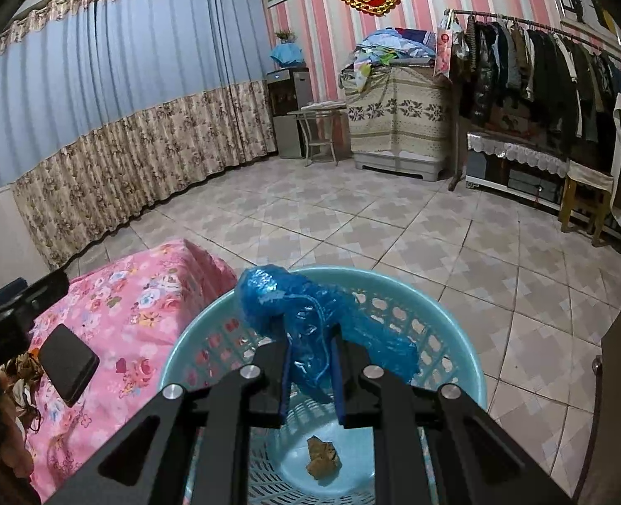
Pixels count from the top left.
Q1. Distance, the light blue basket at (176,349) to the crumpled blue plastic bag at (305,312)? Tell me briefly.
A1. approx 0.15 m

Q2. Distance, the spot at pixel (151,383) to the spot at pixel (434,213)? Tell me briefly.
A2. approx 1.47 m

Q3. Distance, the spot at pixel (416,99) to the spot at pixel (336,226)? Tell me briefly.
A3. approx 1.10 m

